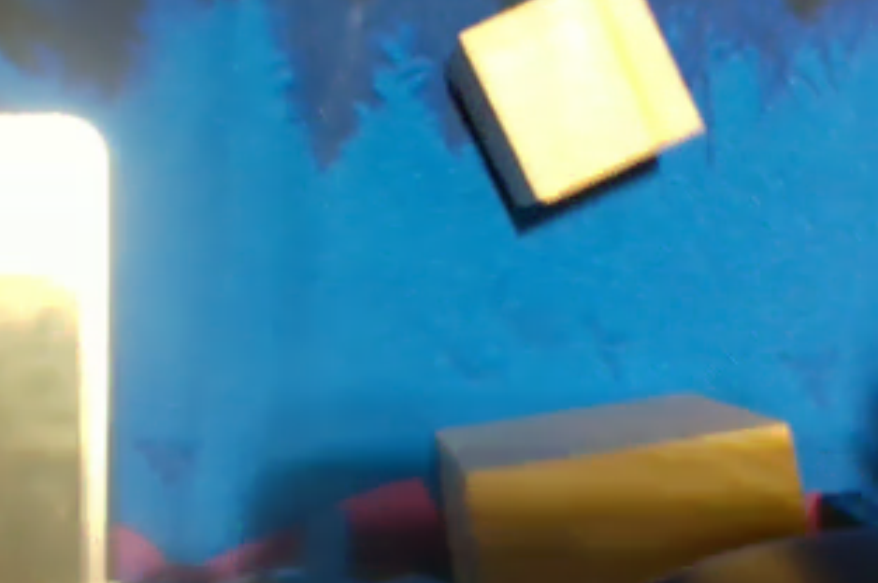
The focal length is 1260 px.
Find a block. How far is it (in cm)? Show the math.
Pixel: (565, 77)
Opposite edges: (528, 3), (614, 176)
Apparent size = sqrt((614 - 528)**2 + (176 - 3)**2) = 193 px
Actual size ~ 3.1 cm
Distance from the camera = focal length * actual size / apparent size = 1260 * 3.1 / 193 = 20.2 cm
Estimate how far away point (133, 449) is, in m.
0.23
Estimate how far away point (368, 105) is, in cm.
23.2
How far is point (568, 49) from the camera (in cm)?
20.4
